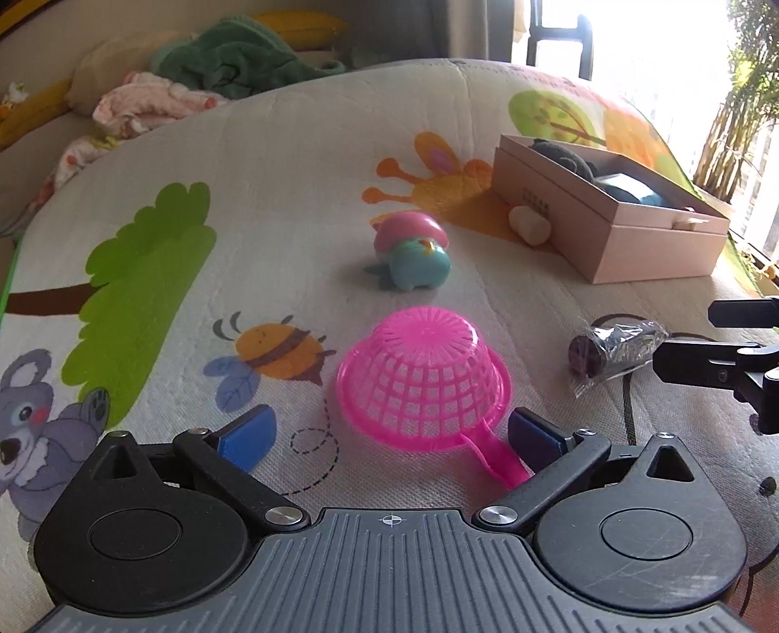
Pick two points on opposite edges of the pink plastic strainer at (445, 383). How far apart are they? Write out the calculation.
Actual size ≈ 5.7 cm
Opposite edges: (422, 452), (467, 320)
Size in pixels = √((467 - 422)² + (452 - 320)²) = 139 px
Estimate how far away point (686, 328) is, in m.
0.210
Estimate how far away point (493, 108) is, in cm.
40.7
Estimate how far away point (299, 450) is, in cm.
14.3
